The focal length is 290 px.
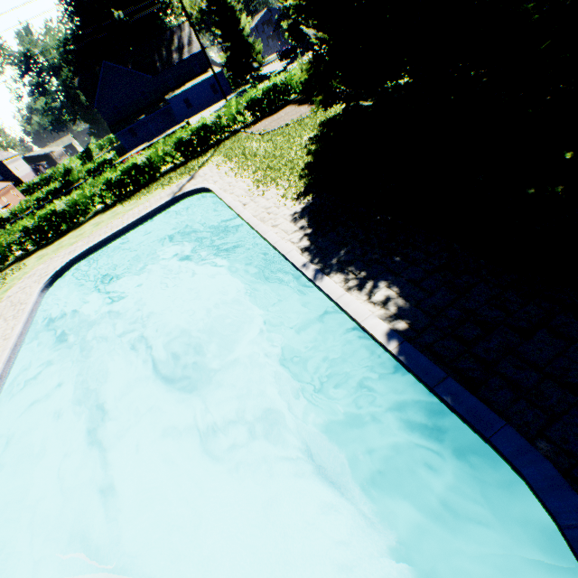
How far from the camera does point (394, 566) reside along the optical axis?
4.50 meters

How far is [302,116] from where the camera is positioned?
18344mm

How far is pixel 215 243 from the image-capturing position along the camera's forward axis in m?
17.2

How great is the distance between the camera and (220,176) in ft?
52.6

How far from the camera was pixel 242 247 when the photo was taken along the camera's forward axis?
50.3ft

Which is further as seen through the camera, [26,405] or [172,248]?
[172,248]

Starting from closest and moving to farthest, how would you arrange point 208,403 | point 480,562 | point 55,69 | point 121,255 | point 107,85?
point 480,562 → point 208,403 → point 121,255 → point 107,85 → point 55,69

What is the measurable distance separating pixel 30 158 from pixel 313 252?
10791 cm

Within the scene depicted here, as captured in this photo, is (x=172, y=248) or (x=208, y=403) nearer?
(x=208, y=403)

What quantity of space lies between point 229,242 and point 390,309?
12.6 m

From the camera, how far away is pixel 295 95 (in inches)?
918

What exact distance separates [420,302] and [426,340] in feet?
2.71

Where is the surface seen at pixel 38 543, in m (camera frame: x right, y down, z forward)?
(-6.37, 6.46, 7.34)

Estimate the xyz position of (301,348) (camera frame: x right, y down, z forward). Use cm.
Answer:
(36, 175, 853)

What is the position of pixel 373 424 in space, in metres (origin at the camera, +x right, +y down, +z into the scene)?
(1.80, 2.88, 6.16)

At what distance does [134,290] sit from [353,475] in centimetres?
1585

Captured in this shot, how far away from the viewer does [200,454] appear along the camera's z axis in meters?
7.31

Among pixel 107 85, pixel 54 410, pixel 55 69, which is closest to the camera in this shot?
pixel 54 410

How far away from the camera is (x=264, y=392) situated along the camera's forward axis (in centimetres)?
791

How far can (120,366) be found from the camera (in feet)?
38.5

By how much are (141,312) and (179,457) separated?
8.93 m

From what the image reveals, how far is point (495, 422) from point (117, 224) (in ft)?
63.9

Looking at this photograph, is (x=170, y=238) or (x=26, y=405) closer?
(x=26, y=405)
